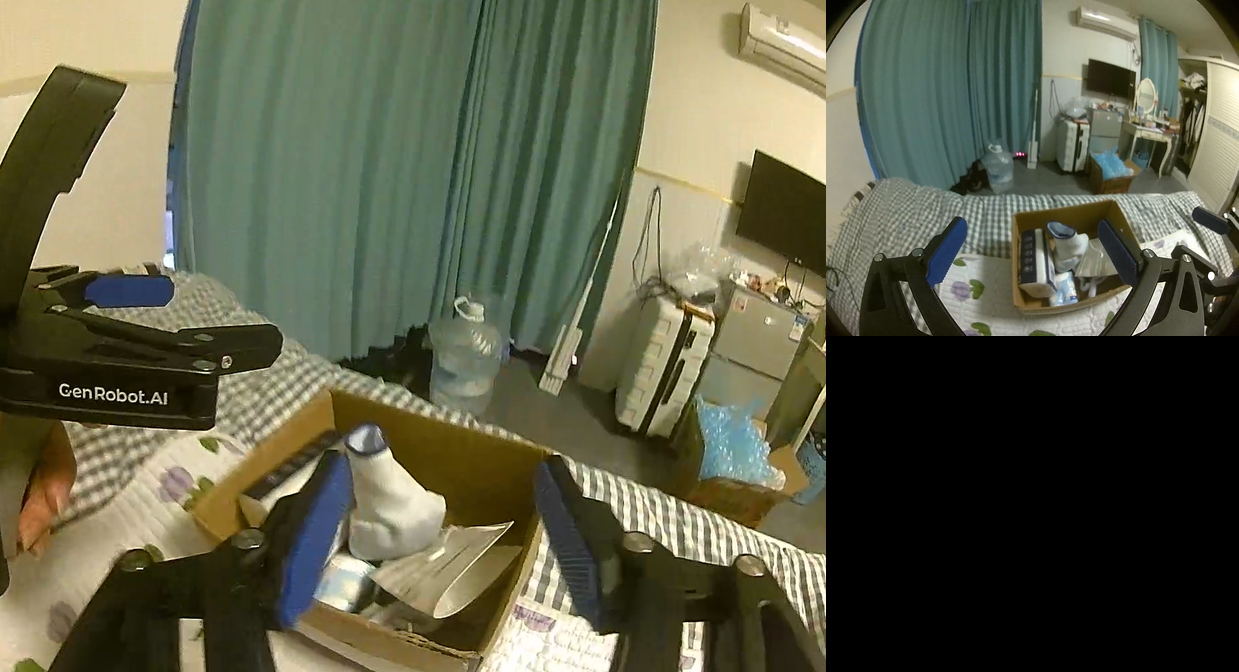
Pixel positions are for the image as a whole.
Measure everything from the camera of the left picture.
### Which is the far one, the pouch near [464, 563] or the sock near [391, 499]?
the sock

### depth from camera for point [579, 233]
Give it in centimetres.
roughly 190.0 centimetres

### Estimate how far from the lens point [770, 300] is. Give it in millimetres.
roughly 1157 millimetres

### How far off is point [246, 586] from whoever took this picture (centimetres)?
roughly 6.6 centimetres

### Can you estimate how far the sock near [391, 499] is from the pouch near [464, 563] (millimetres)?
roughly 76 millimetres

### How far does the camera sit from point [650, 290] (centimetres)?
roughly 167.5 centimetres

